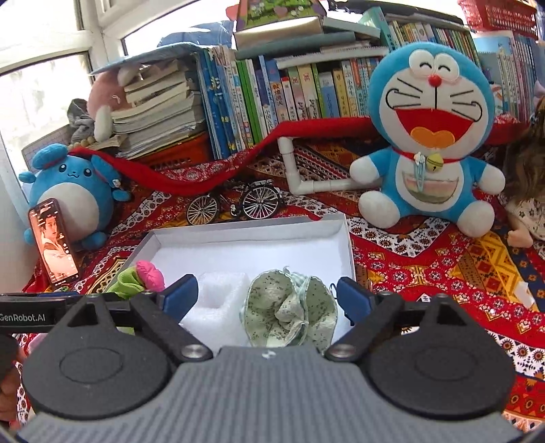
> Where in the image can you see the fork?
Can't see any fork.
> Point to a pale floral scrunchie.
(290, 312)
